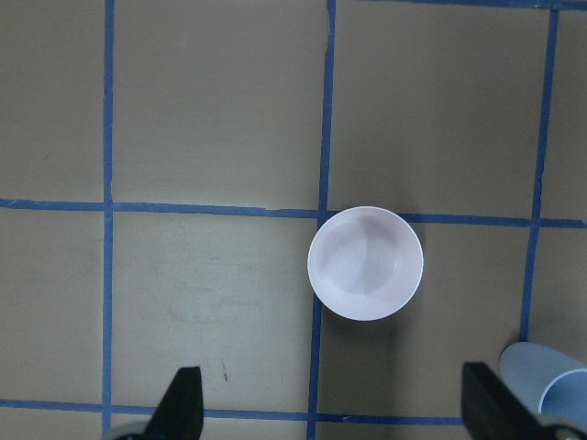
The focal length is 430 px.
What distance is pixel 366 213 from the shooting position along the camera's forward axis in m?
0.450

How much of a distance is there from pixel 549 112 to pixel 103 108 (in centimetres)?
49.5

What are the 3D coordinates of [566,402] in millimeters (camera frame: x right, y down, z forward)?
(281, 189, 440)

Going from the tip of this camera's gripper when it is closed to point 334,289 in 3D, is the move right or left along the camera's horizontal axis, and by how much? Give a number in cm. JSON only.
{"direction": "right", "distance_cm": 3.1}

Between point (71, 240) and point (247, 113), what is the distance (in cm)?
24.5

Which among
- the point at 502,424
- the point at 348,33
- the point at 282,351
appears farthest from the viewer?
the point at 282,351

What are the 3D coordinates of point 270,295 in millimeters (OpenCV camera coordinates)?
(-30, 85, 488)

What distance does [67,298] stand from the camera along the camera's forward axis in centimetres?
48.7

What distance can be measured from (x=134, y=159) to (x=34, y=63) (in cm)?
15.0

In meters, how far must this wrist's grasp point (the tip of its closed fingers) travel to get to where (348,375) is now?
0.360

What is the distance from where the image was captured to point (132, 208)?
0.479 metres

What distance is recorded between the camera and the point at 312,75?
18.39 inches

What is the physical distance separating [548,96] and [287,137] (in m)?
0.293

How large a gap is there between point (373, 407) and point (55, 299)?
38.9 centimetres

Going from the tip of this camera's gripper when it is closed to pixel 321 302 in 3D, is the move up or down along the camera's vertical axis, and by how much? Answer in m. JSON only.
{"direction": "down", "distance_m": 0.036}

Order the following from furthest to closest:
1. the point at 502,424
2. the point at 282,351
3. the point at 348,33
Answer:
the point at 282,351 > the point at 348,33 > the point at 502,424

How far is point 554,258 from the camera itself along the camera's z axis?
0.485m

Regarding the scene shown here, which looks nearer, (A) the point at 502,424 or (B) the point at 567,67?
(A) the point at 502,424

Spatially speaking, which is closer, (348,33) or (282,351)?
(348,33)

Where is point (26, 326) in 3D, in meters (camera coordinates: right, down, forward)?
(-0.312, 0.122, 0.490)

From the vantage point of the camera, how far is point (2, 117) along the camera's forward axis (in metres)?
0.470

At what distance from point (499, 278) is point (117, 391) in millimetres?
461

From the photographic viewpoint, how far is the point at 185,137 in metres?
0.472

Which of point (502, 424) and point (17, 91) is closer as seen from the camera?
point (502, 424)

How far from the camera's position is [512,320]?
1.610 ft

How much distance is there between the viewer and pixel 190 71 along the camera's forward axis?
1.530 ft

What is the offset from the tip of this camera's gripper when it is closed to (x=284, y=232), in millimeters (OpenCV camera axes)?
(-25, -45, 321)
